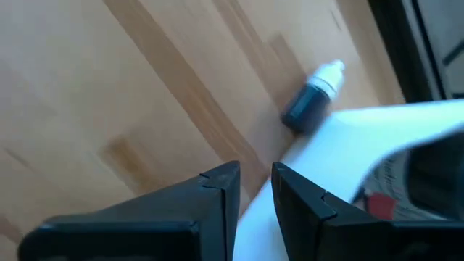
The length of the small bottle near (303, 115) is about 50 mm.
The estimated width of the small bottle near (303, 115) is 17 mm.
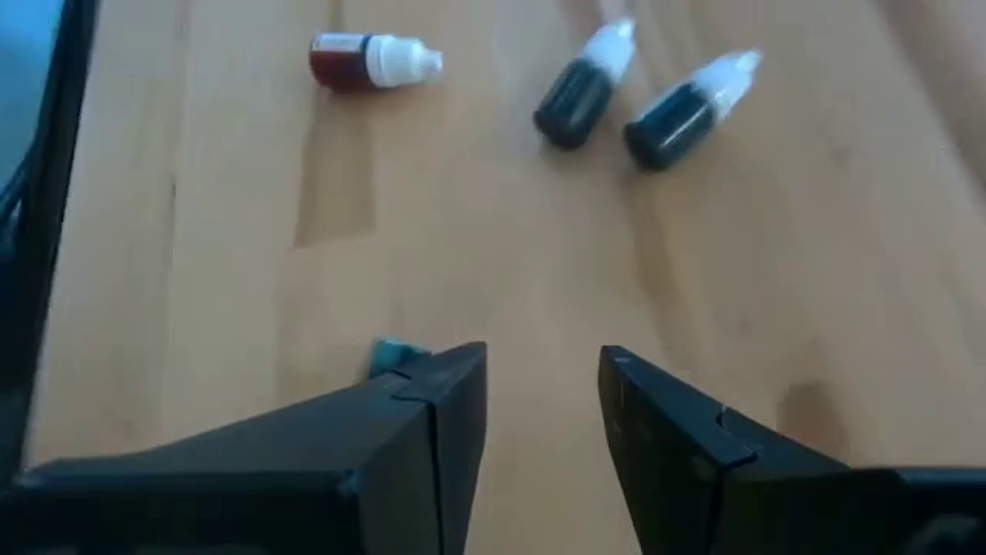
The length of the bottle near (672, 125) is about 54 mm.
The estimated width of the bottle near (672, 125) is 16 mm.
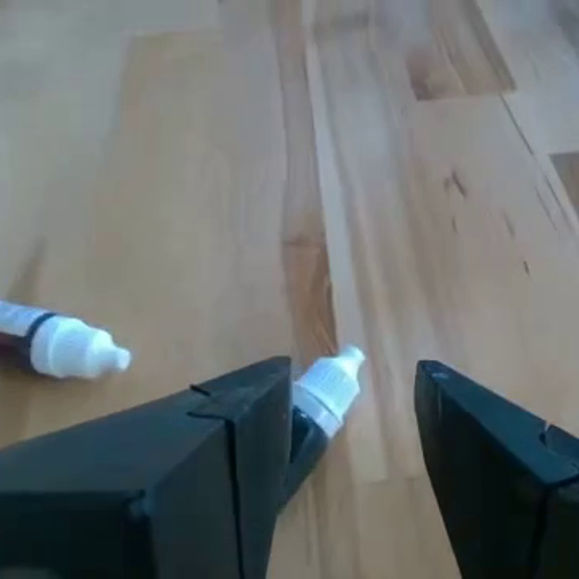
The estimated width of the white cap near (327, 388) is 14 mm.
